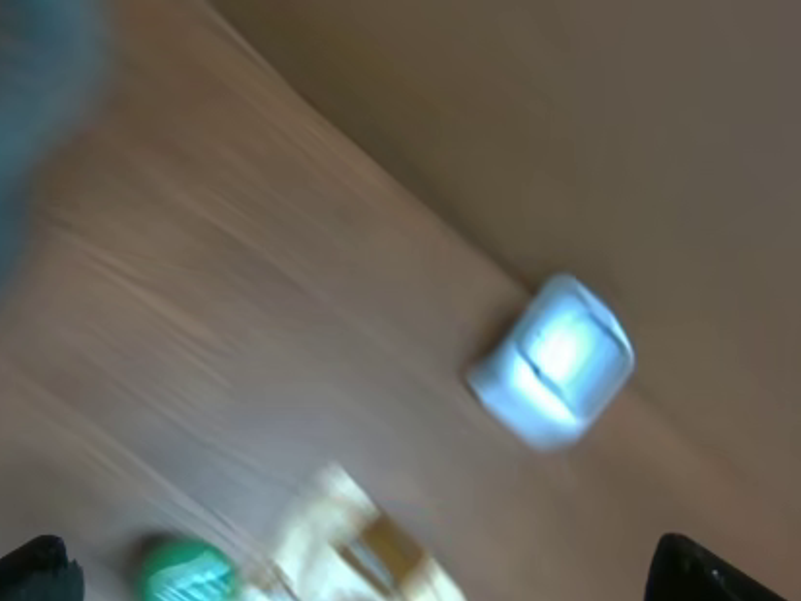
Input: How far past the fingertips, in the pointing direction, is the green-lidded jar?
Output: 24.1 centimeters
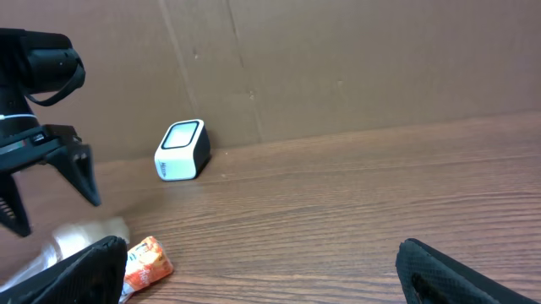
Input: How far past the fingertips, in the pointing direction, is the orange packet?
Output: 15.7 centimeters
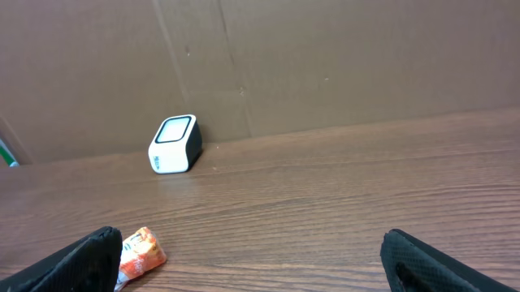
Input: How far past the fingertips, in the pointing direction, is the orange packet?
Output: 15.7 centimeters
